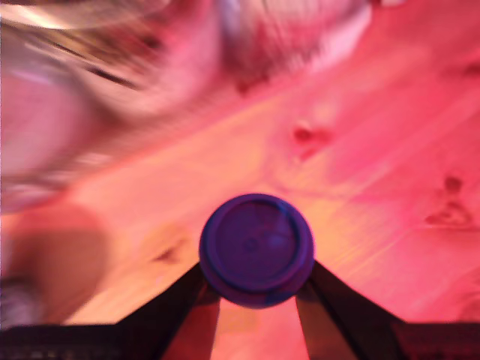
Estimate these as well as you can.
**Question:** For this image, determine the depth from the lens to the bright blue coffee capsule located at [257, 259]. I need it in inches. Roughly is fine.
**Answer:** Around 4 inches.

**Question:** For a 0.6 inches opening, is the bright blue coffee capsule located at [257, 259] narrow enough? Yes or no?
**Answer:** No

